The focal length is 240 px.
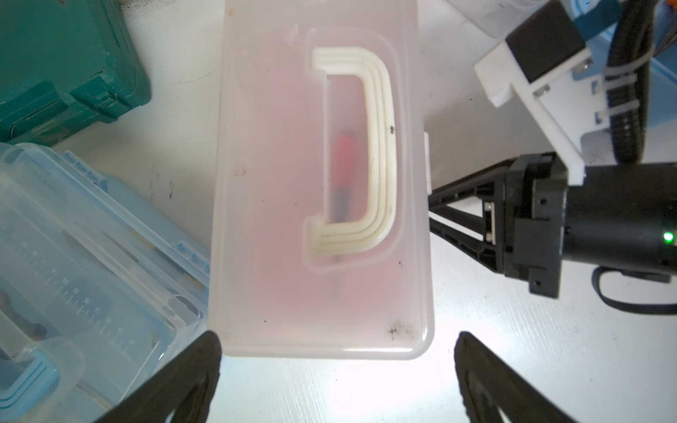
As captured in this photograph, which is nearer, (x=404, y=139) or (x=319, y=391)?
(x=404, y=139)

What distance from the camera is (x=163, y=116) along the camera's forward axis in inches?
12.00

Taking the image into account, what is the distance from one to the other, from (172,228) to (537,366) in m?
0.420

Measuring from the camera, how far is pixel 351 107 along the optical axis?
0.143 metres

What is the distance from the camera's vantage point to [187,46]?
317mm

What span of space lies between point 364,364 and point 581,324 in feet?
0.766

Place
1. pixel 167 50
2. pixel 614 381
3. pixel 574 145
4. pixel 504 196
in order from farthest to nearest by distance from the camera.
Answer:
pixel 167 50 > pixel 614 381 > pixel 504 196 > pixel 574 145

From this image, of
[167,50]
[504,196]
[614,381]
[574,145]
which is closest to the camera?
[574,145]

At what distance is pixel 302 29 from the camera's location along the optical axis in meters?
0.151

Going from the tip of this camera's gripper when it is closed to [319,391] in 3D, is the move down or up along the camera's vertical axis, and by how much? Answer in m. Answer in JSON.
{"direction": "down", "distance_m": 0.132}

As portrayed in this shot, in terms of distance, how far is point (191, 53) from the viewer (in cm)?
31.5

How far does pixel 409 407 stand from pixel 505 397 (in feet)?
0.763

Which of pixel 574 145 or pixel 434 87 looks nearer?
pixel 574 145

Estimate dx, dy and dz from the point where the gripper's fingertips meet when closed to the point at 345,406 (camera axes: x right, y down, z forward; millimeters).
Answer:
(9, 146, 156)

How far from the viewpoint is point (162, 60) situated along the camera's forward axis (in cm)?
31.5

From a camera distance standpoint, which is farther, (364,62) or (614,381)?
(614,381)

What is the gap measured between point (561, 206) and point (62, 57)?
1.553 feet

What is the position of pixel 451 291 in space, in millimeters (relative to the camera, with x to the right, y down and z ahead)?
(126, 83, 260)

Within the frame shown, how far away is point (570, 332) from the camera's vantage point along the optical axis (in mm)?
249

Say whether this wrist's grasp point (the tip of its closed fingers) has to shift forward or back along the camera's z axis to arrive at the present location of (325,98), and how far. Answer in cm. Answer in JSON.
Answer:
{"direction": "forward", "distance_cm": 5.0}

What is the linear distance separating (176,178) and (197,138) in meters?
0.054

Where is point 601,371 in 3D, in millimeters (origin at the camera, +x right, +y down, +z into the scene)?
(273, 155, 243)

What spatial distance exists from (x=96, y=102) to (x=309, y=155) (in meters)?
0.310

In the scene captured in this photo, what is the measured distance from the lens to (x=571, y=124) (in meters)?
0.126

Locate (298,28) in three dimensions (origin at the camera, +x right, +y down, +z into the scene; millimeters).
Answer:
(-25, -109, 151)

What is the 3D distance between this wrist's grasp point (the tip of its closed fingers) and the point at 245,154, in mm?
113

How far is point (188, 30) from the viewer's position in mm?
320
